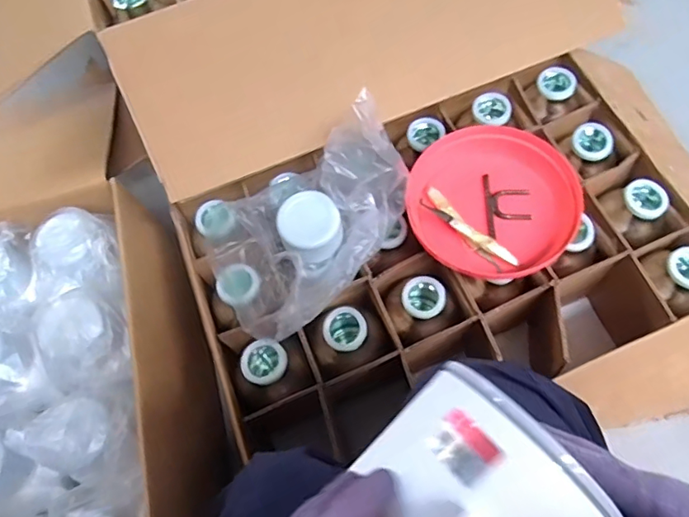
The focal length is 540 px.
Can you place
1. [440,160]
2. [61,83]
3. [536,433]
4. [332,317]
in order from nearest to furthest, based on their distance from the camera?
[536,433] < [332,317] < [440,160] < [61,83]

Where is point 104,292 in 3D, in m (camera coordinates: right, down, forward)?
(-0.322, 0.046, 0.738)

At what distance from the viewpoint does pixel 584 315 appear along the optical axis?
3.403 feet

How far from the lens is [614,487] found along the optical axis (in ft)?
0.921

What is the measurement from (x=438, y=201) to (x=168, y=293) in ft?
1.359

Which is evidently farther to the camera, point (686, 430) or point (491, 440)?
point (686, 430)

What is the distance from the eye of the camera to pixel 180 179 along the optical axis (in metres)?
0.725

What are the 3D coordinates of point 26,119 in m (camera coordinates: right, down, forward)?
(-0.533, -0.234, 0.930)

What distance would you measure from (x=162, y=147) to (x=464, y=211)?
0.426 m

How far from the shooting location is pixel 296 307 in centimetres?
68.7

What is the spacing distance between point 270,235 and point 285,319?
13.4 centimetres

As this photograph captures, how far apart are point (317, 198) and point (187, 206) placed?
9.48 inches

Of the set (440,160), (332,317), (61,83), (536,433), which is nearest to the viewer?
(536,433)

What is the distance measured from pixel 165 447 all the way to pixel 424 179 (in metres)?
0.494

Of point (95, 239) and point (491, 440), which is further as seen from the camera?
point (95, 239)

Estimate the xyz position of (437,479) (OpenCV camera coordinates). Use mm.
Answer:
(47, 111, 267)

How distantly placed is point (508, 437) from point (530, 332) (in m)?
0.642

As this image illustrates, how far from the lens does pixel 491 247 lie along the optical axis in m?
0.714

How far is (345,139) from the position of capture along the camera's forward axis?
26.24 inches

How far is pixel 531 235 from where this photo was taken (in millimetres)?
726

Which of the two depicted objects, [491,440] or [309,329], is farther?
[309,329]

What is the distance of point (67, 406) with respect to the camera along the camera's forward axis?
66.3 centimetres

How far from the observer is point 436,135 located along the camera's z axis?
82.9 cm
